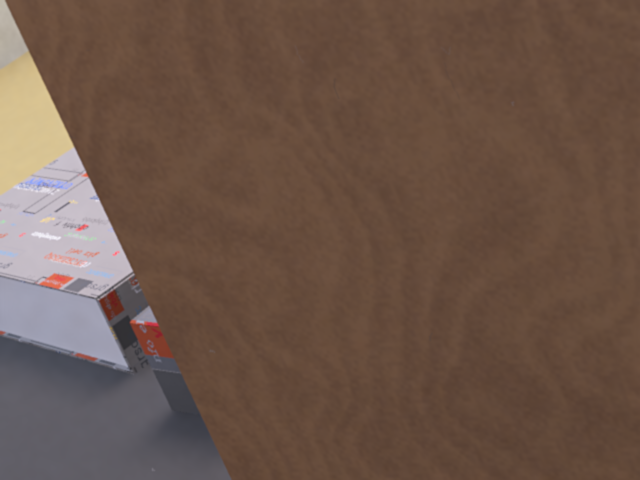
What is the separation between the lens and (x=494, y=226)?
1.147ft

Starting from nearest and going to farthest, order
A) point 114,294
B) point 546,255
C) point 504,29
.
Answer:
1. point 504,29
2. point 546,255
3. point 114,294

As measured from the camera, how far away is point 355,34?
1.116ft

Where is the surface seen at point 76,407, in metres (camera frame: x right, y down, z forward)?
(-0.091, 0.063, 0.702)

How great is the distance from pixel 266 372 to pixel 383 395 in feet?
0.091

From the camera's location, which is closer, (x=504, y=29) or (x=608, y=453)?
(x=504, y=29)

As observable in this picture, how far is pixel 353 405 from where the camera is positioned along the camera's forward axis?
392 millimetres

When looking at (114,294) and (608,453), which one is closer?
(608,453)

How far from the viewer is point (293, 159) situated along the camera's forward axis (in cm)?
36.3

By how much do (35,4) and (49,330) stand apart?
1.284 ft

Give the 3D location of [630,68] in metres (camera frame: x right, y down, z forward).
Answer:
(0.053, -0.029, 0.318)

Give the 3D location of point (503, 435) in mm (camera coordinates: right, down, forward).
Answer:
(37, 39, 377)

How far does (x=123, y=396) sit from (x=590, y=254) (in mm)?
377

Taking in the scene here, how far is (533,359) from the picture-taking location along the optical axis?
0.363 meters

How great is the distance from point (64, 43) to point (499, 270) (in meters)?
0.098

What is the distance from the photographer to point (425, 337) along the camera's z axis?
0.373 m

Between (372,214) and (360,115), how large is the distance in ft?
0.072

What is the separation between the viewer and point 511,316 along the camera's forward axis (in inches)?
14.16

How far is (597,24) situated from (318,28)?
5.5cm

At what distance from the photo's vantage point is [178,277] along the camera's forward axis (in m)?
0.396

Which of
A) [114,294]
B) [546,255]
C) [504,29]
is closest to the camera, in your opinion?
[504,29]

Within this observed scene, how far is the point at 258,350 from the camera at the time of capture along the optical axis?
1.301 ft

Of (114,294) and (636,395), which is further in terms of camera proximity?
(114,294)
